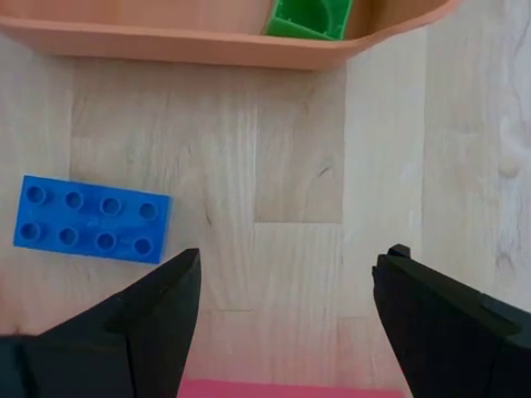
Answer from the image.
How wide is the flat blue studded plastic brick where the fingers would close on it in inches? 1.2 inches
Depth of the flat blue studded plastic brick from the viewer in inches? 6.1 inches
I'm curious how long the flat blue studded plastic brick is. Measure in inches. 2.5 inches
